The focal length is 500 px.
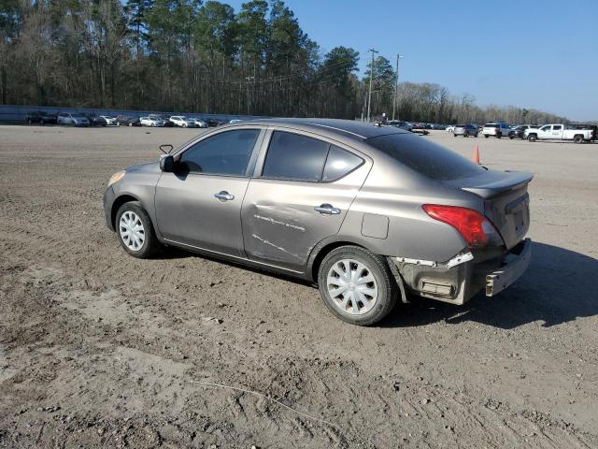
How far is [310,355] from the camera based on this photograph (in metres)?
3.71

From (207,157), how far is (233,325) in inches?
74.2

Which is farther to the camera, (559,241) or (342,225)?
(559,241)

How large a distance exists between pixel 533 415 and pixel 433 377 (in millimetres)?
663

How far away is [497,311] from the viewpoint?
457cm

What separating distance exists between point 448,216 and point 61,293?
3.54m

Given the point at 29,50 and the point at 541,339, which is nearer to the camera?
the point at 541,339

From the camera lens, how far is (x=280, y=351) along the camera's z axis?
3764 millimetres

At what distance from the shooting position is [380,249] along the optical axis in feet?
13.0

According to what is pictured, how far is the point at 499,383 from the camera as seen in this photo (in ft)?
11.2

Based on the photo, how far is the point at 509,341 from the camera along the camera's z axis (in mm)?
4020

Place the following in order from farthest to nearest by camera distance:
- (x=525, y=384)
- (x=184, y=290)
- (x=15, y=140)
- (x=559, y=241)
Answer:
(x=15, y=140), (x=559, y=241), (x=184, y=290), (x=525, y=384)

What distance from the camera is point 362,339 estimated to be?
13.1 feet

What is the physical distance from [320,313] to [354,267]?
595mm

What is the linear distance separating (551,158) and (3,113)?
194 ft

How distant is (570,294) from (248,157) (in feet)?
11.5

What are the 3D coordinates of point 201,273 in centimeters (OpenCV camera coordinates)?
(-105, 53, 537)

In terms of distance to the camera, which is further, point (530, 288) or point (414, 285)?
point (530, 288)

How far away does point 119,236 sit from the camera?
5.91m

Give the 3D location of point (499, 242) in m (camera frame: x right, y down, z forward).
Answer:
(1.57, 0.14, 3.93)

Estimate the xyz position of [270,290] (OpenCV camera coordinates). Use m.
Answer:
(-0.28, 0.65, 4.95)

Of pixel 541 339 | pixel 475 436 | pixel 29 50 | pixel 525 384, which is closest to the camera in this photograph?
pixel 475 436

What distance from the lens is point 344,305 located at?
13.9 feet
